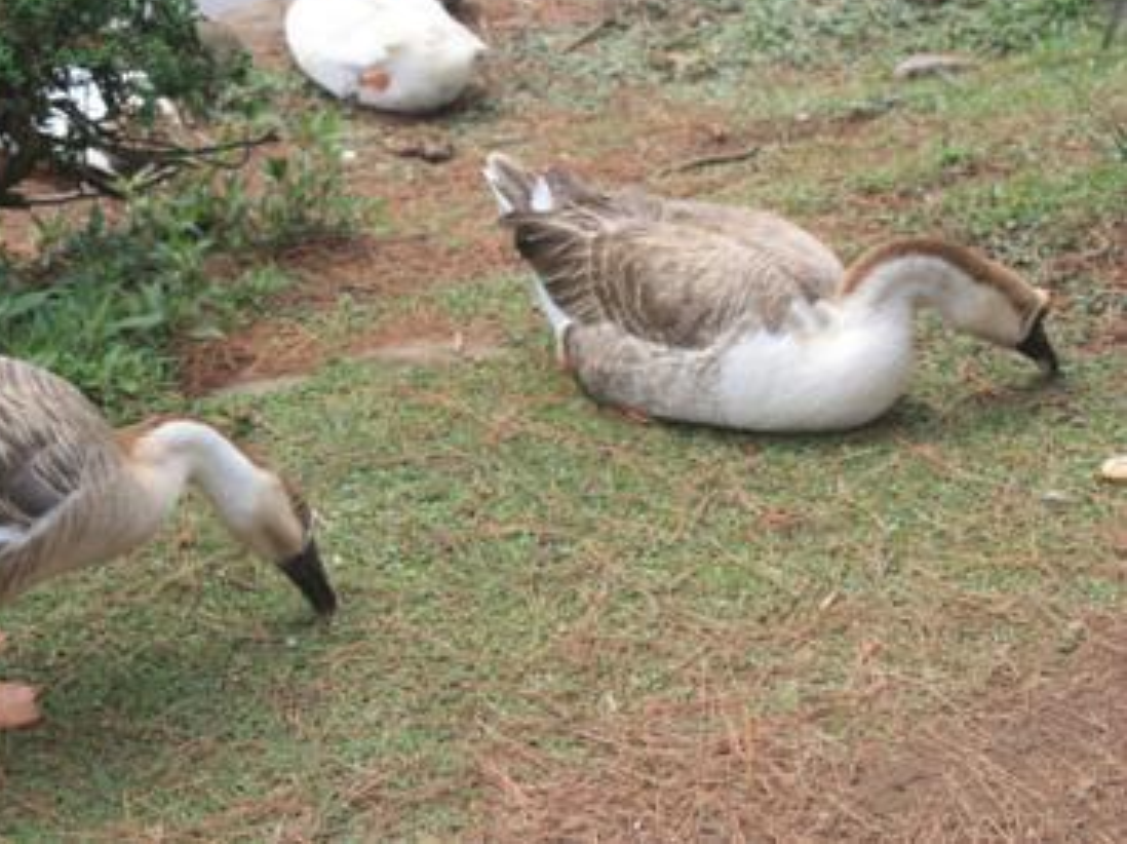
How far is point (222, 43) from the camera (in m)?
8.508
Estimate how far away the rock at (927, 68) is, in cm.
843.0
